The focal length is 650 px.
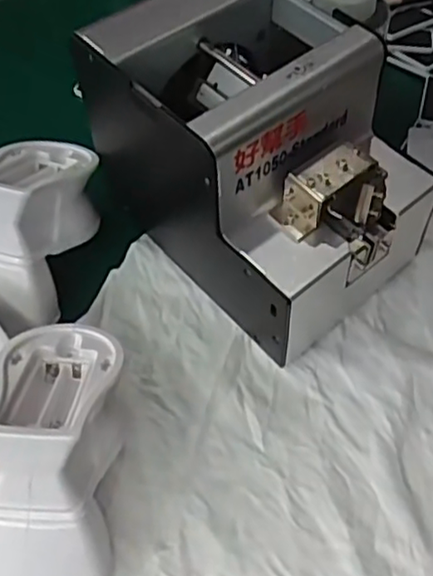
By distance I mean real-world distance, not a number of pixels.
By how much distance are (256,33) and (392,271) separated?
17.8cm

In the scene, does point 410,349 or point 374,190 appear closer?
point 374,190

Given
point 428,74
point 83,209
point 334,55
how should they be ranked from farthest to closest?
point 428,74 > point 83,209 > point 334,55

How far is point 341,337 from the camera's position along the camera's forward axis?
15.86 inches

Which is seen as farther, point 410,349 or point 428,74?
point 428,74

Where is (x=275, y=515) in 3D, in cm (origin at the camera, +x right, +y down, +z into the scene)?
(3.1, 11.9, 35.1)

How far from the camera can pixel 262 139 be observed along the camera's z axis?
31.6 centimetres

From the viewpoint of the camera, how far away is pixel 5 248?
1.252 ft

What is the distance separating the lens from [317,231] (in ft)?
1.15

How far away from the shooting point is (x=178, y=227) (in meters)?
0.44

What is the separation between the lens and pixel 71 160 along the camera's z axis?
0.42 meters

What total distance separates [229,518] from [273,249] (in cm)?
14.3

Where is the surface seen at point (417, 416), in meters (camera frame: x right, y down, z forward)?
(0.115, 0.073, 0.374)

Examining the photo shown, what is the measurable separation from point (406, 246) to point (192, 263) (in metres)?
0.14

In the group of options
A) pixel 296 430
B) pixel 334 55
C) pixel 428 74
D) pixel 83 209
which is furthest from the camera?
pixel 428 74

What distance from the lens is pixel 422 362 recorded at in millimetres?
388

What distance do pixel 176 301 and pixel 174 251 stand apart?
1.37 inches

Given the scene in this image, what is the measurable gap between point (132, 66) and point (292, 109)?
88 mm

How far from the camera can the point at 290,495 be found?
0.36 m

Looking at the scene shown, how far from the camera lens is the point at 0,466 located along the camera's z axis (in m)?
0.30

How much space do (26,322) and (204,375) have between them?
0.11 metres

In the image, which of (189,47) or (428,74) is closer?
(189,47)

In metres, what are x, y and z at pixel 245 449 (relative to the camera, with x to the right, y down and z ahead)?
(0.017, 0.089, 0.371)
